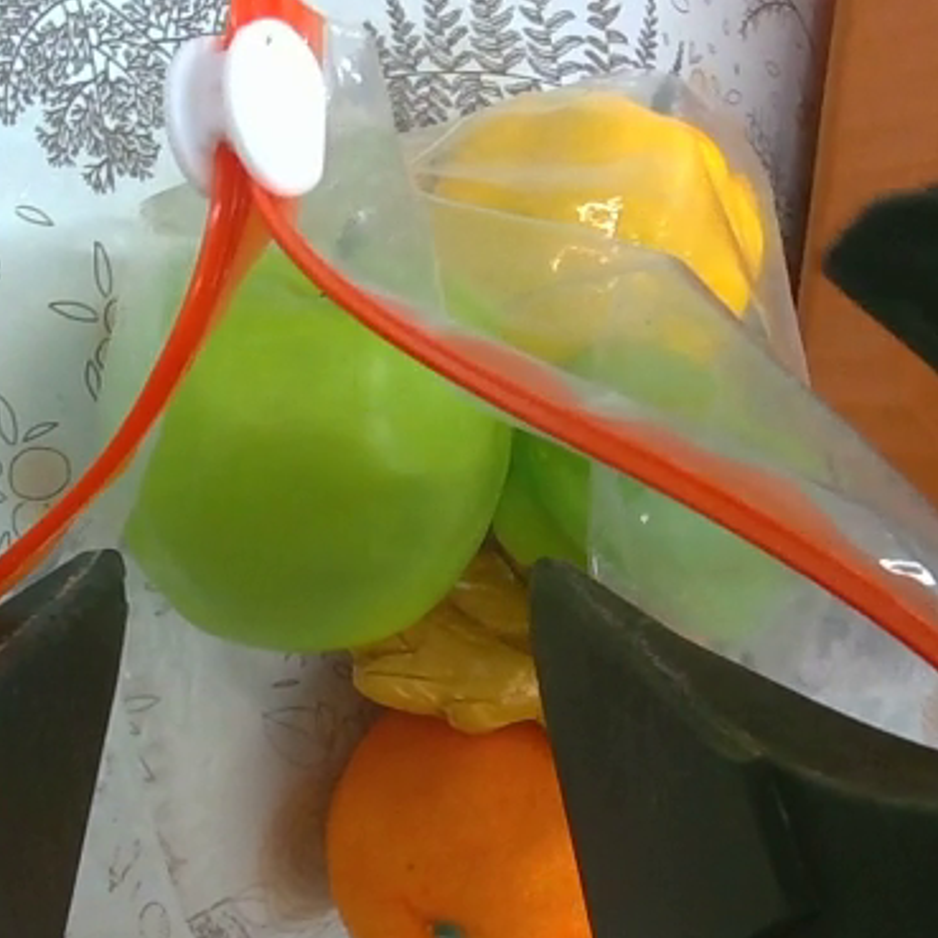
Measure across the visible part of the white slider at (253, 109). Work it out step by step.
Real span ≈ 1.8 cm
Opposite edges: (166, 109), (326, 109)
Span in pixels = 326 - 166 = 160 px
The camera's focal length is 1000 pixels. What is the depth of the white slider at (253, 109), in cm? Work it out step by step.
Distance from the camera = focal length · real span / span in pixels = 1000 · 1.8 / 160 = 11.2 cm
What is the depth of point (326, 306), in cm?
15.8
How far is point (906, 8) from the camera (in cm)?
34.6
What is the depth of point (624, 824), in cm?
10.4
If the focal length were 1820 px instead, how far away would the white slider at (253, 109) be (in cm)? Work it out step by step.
Distance from the camera = focal length · real span / span in pixels = 1820 · 1.8 / 160 = 20.5 cm
